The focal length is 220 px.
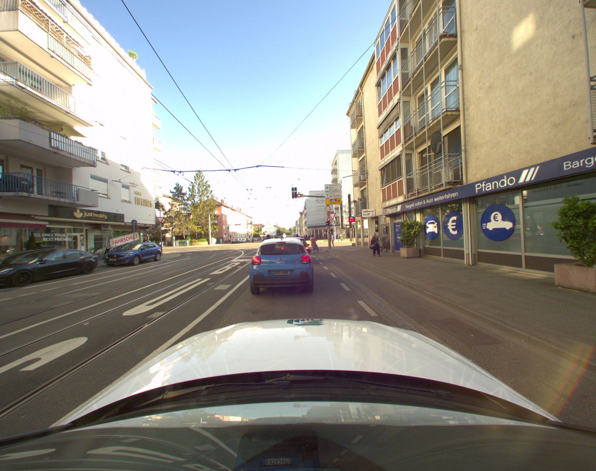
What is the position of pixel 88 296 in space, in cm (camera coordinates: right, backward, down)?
(-610, -637, 176)

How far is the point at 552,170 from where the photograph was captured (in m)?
5.17

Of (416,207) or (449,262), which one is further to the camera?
(416,207)

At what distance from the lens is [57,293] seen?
276 inches

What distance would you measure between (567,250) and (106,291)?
1186 cm

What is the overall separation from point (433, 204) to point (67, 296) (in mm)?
13436

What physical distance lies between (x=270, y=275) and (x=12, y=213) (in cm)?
1611

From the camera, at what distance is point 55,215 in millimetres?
14067

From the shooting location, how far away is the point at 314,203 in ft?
243

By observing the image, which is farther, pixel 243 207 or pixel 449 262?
pixel 243 207

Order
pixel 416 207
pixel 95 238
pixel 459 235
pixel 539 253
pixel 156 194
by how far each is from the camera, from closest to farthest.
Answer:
pixel 539 253, pixel 459 235, pixel 416 207, pixel 95 238, pixel 156 194

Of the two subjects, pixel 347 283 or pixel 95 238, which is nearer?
pixel 347 283

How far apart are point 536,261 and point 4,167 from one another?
24973 mm

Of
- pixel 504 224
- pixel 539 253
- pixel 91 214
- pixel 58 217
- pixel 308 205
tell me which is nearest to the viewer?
pixel 539 253

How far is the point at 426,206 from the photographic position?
1062 cm

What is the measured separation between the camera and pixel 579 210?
4.40 metres

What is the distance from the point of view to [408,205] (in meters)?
11.6

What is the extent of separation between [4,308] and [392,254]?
49.2 feet

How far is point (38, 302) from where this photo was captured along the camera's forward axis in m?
5.97

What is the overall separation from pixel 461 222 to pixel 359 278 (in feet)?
15.8

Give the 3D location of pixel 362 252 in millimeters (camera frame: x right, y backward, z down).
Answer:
(4302, -15899, 1278)

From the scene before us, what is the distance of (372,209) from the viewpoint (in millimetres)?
17560

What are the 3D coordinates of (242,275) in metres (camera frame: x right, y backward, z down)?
(-2.38, -8.94, 1.63)
